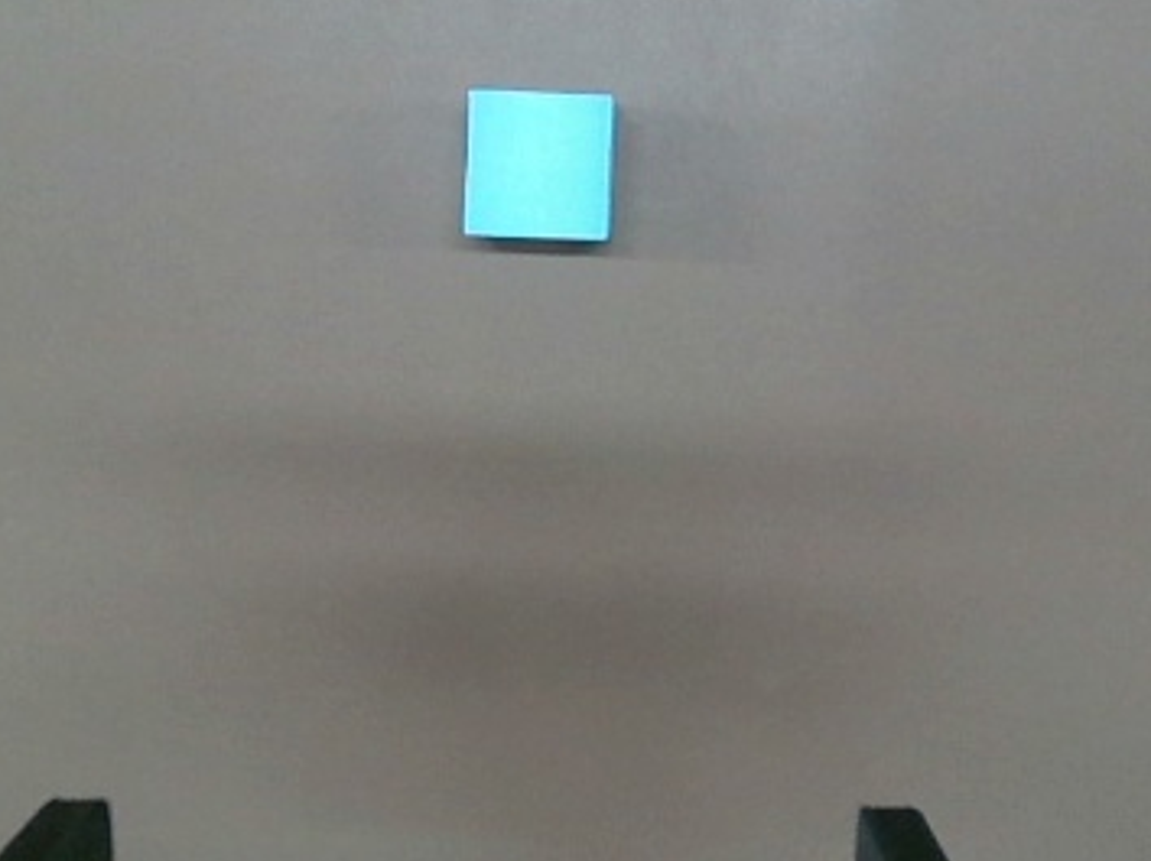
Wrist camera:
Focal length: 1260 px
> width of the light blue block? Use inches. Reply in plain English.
It's about 2.4 inches across.
